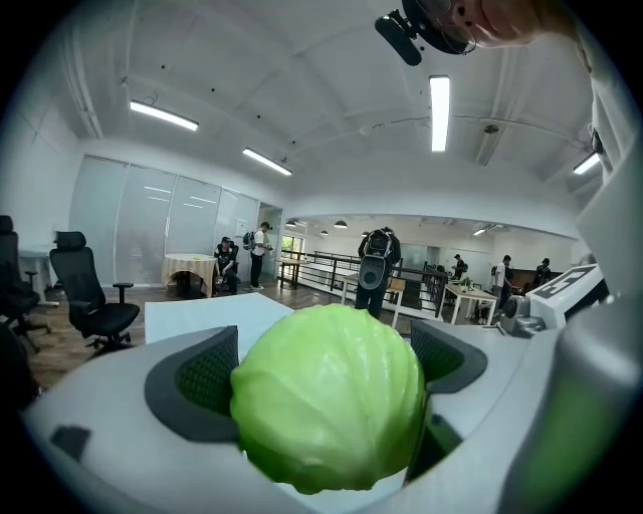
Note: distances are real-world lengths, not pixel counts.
The Euclidean distance from the spot at column 185, row 283 to the spot at column 292, row 120 measures 12.4 ft.
The Euclidean distance from the spot at column 329, row 237 to the spot at column 358, row 183 measures 7.7 ft.
The Euclidean distance from the spot at column 326, row 208 to the spot at column 232, row 310 measures 11.6 ft.
Relative to the camera, the spot at column 185, row 283 sits at a depth of 7.5 ft.
Depth comparison of the spot at column 232, row 310 and the spot at column 292, row 120: the farther is the spot at column 292, row 120.
Between the spot at column 329, row 237 and the spot at column 326, row 208, the more distant from the lens is the spot at column 329, row 237.
